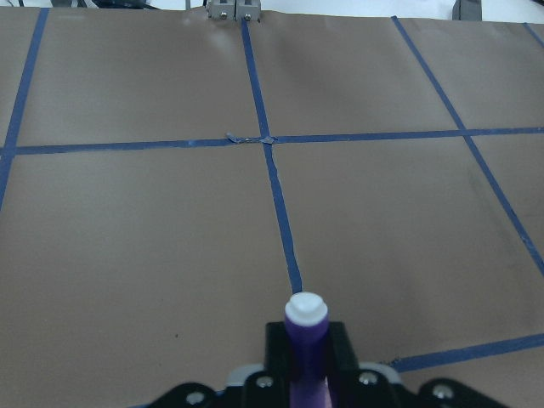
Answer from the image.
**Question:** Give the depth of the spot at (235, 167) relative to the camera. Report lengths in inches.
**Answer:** 15.5 inches

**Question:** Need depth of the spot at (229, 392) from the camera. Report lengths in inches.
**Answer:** 4.6 inches

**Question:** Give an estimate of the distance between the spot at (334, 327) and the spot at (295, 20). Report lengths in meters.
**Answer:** 0.506 meters

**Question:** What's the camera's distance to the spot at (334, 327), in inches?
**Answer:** 5.9 inches

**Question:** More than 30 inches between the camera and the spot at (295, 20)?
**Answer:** no

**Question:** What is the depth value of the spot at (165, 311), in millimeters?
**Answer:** 306 millimeters

